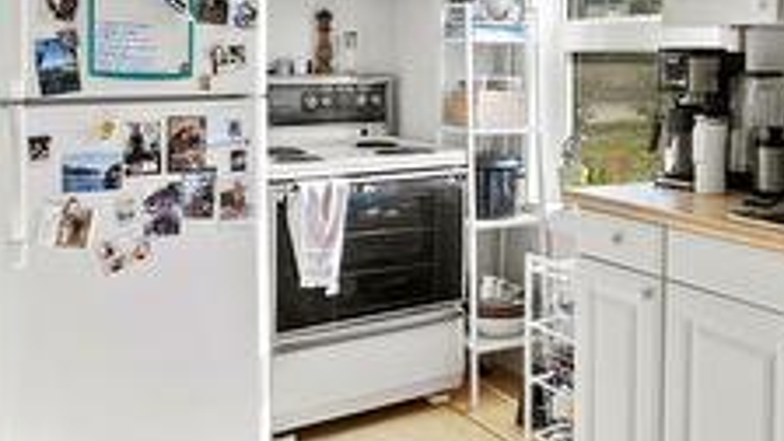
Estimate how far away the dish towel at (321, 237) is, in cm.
306.1
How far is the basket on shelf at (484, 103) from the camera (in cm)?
344.6
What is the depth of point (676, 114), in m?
2.613
